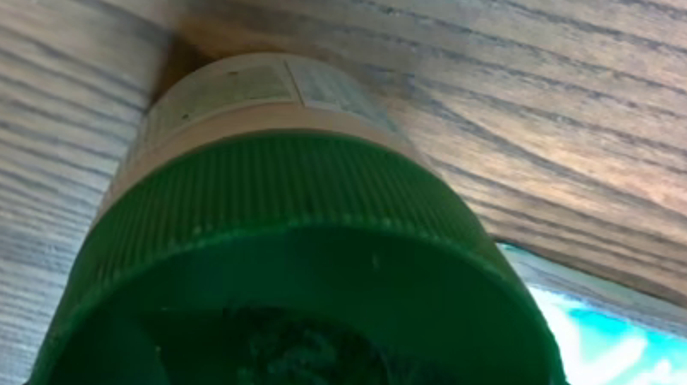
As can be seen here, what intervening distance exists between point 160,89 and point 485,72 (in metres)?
0.079

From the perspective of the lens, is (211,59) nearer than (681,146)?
Yes

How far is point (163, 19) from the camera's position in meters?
0.123

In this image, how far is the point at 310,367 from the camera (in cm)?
6.3

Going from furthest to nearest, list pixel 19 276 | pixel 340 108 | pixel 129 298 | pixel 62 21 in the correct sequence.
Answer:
pixel 19 276, pixel 62 21, pixel 340 108, pixel 129 298

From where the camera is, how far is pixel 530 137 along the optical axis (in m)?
0.148

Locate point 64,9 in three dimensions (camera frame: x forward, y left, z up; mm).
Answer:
(119, 63, 42)

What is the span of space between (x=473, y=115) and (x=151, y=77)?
0.080 m

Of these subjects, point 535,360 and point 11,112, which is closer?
point 535,360

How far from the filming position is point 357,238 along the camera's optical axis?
6.1 centimetres

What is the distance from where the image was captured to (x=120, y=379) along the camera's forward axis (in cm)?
6.0

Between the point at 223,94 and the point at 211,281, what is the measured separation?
0.161 feet

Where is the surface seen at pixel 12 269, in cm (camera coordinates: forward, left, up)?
(14.7, 9.3, -2.2)

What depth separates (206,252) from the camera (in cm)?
5.9

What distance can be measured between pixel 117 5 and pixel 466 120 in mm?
88

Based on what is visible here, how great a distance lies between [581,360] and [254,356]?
113mm

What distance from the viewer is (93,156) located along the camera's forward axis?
0.444ft

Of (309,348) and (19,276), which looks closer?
(309,348)

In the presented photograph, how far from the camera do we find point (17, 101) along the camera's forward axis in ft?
0.415

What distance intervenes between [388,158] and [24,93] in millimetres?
98

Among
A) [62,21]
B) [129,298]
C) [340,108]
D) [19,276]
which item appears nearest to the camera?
[129,298]

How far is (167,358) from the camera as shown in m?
0.061

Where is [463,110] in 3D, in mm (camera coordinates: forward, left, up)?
(143, -29, 20)
